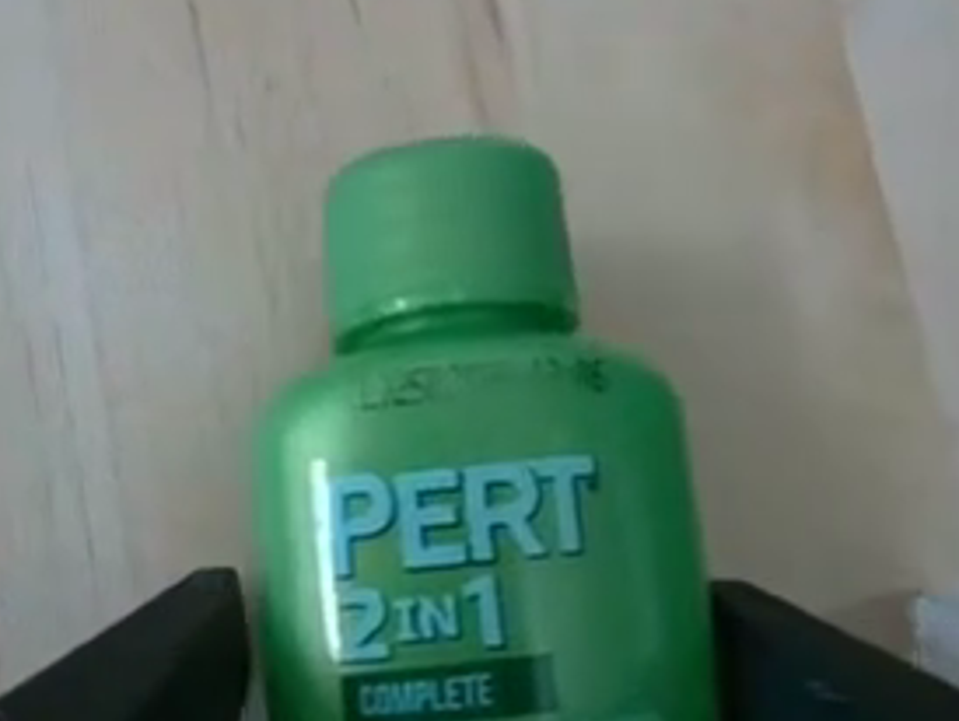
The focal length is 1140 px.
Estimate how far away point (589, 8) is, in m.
0.118
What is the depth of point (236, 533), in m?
0.106
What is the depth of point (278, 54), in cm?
11.3
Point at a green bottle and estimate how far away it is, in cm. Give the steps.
Position in the image: (488, 652)
Opposite edges: (265, 633), (708, 594)
Size in the image = sqrt((708 - 265)**2 + (633 - 594)**2) = 445 px
Actual size ~ 3.4 cm
Distance = focal length * actual size / size in the image = 1140 * 3.4 / 445 = 8.7 cm
